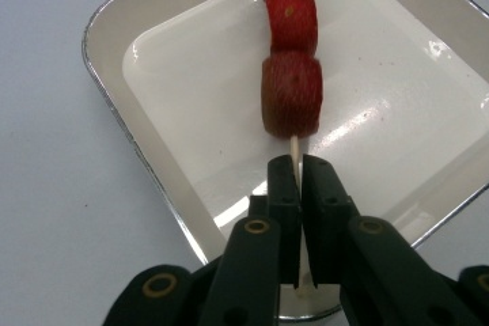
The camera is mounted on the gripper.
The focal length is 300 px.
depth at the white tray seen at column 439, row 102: 12.9 cm.
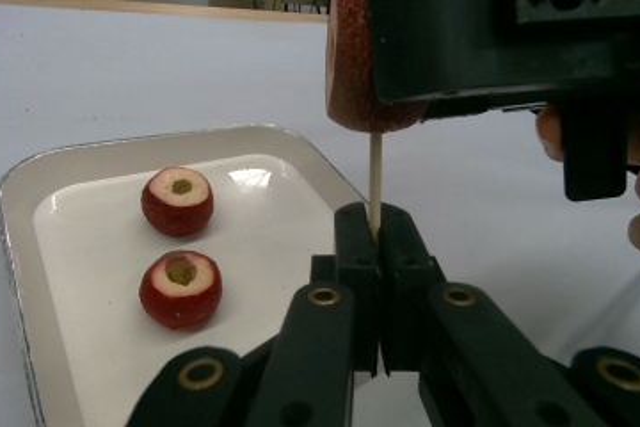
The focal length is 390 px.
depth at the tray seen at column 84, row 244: 16.3 cm.
